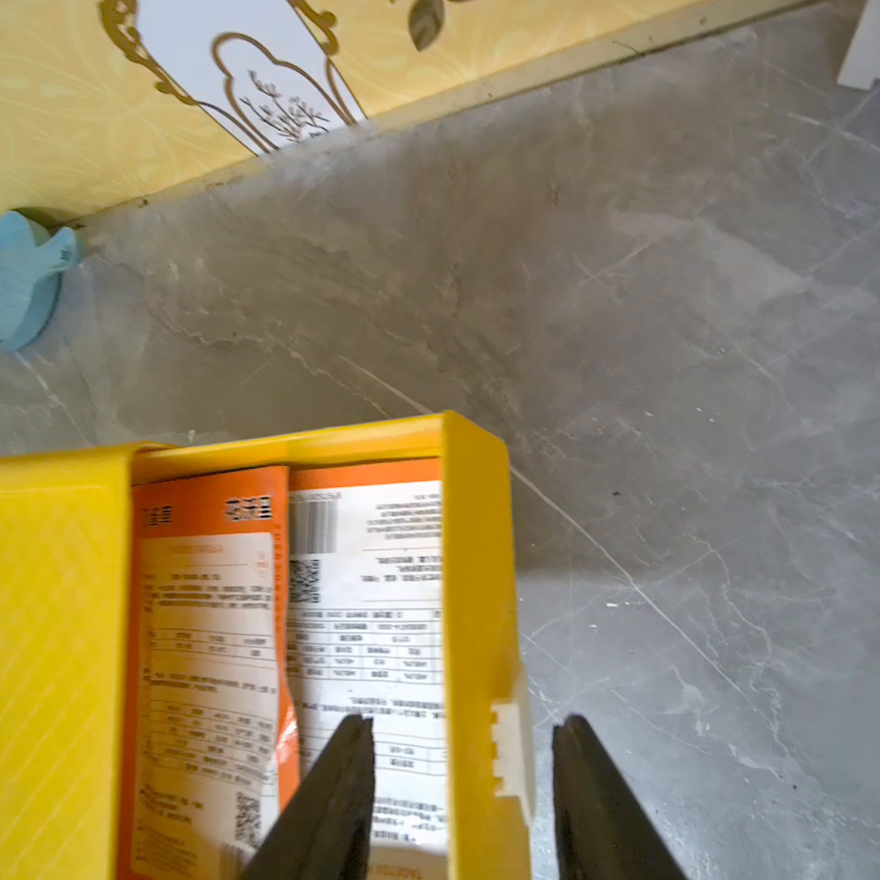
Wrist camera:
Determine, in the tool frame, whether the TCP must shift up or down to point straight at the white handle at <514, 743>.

Down

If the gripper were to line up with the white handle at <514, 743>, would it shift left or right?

Right

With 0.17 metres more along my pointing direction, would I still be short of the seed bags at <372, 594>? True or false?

False

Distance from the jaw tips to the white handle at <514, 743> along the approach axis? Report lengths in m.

About 0.032 metres

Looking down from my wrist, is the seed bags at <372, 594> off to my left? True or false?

True

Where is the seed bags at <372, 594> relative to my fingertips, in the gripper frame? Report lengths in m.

Left 0.031 metres, then down 0.047 metres, then forward 0.091 metres

